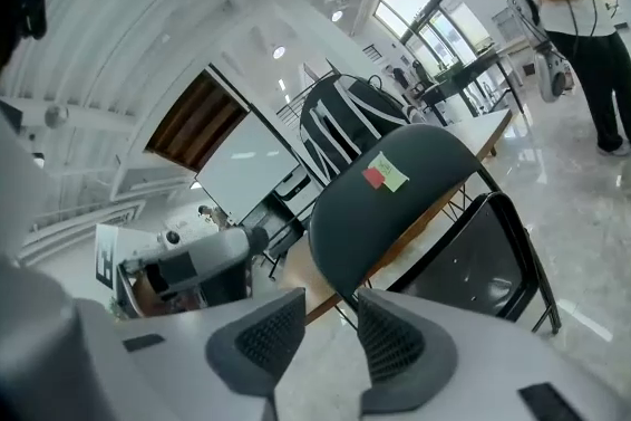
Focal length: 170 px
- the backrest at [356, 220] real width: 7 inches
- the backrest at [356, 220] distance from lens: 13 inches
